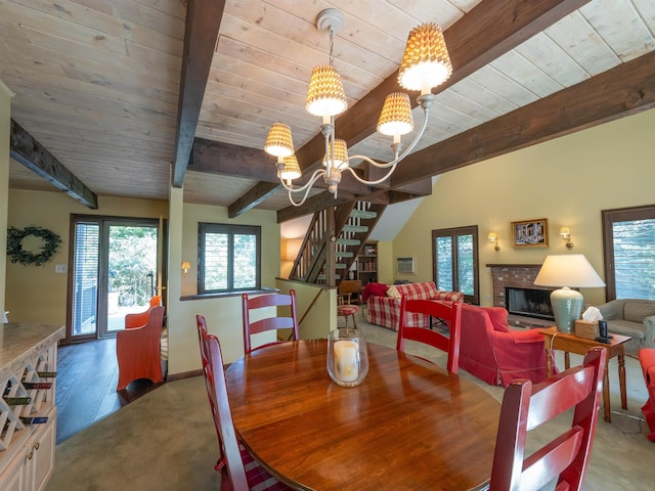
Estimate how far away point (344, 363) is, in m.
1.23
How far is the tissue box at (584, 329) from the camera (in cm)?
241.0
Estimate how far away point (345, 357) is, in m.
1.24
